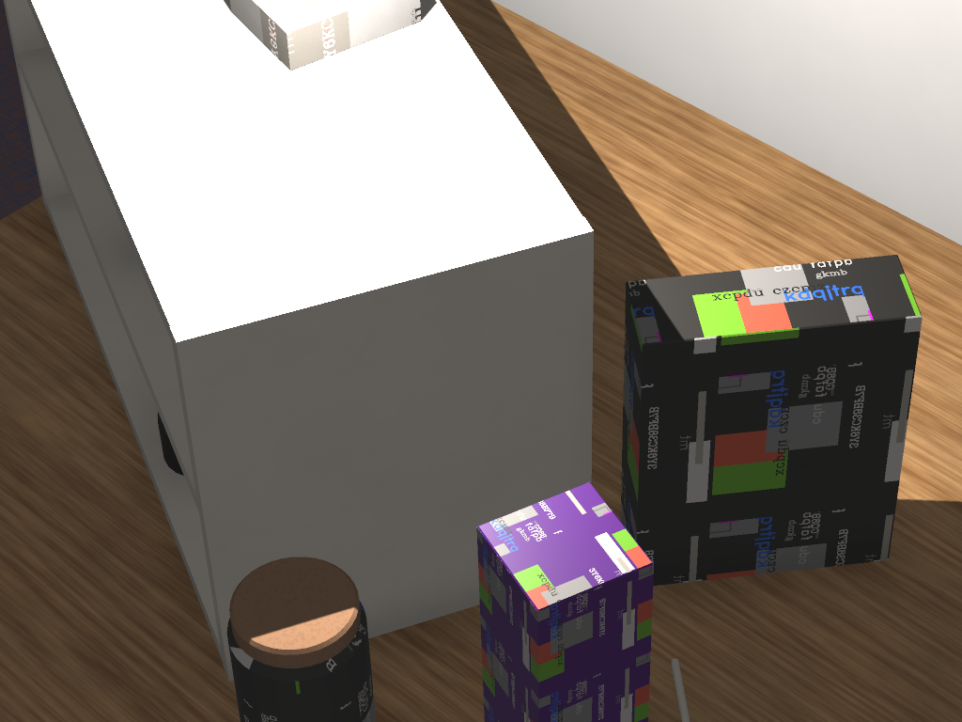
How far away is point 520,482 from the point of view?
137.8 cm

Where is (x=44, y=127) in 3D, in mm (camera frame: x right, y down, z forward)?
(-301, -161, 1586)

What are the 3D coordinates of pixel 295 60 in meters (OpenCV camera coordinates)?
(-0.112, -0.181, 1.383)

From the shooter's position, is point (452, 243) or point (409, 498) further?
point (409, 498)

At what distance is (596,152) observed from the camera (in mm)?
1774

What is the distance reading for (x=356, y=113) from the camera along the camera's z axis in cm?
135.4

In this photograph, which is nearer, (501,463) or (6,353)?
(501,463)

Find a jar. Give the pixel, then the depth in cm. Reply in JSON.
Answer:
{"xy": [300, 645], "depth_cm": 122.6}

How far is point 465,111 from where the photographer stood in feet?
4.437

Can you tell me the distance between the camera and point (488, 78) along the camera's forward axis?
137.6 cm

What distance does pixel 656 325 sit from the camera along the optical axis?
1315 mm

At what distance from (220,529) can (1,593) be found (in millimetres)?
218

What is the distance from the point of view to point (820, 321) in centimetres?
131.4

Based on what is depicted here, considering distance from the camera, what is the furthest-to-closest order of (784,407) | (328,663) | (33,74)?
(33,74) > (784,407) > (328,663)

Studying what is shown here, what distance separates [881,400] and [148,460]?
48.7 cm

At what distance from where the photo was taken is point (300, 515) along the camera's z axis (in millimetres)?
1327

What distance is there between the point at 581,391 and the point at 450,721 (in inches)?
8.39

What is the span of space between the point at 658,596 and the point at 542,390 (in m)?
0.183
